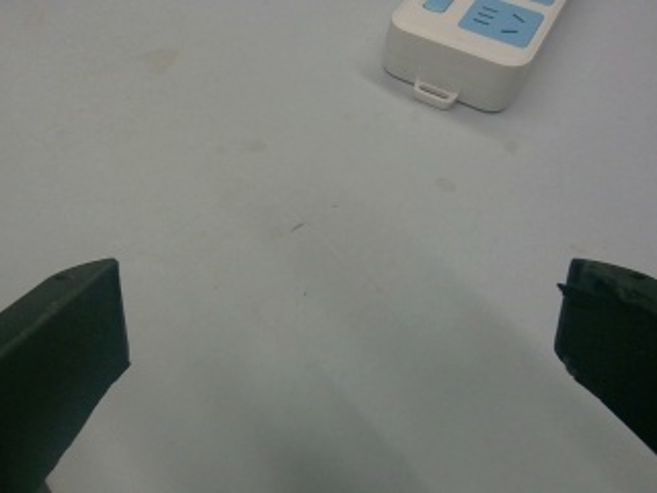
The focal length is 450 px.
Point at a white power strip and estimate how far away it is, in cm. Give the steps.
Position in the image: (462, 44)
Opposite edges: (384, 55), (534, 55)
Apparent size = 534 - 384 = 150 px
Physical size ~ 7.0 cm
Depth = focal length * physical size / apparent size = 450 * 7.0 / 150 = 21.0 cm
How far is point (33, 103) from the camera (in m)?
0.23
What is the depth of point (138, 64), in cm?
24.6
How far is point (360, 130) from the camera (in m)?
0.22
